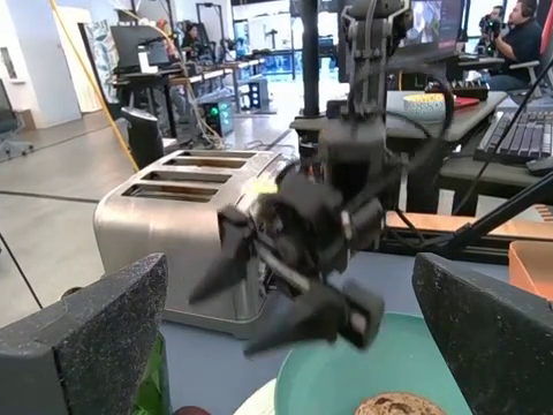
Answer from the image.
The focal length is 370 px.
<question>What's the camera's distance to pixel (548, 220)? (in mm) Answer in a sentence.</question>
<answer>The range from the camera to pixel (548, 220) is 705 mm.</answer>
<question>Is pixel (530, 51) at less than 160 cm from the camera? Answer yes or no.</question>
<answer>no</answer>
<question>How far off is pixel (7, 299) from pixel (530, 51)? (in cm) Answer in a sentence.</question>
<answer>Between pixel (530, 51) and pixel (7, 299), the distance is 386.6 cm.</answer>
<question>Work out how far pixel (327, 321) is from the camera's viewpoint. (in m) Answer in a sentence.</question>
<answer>The distance between the lens and pixel (327, 321) is 0.305 m.</answer>
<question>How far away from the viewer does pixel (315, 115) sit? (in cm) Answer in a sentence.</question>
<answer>Measured from the camera, pixel (315, 115) is 110.1 cm away.</answer>
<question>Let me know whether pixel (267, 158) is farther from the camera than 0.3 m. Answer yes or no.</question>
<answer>yes</answer>
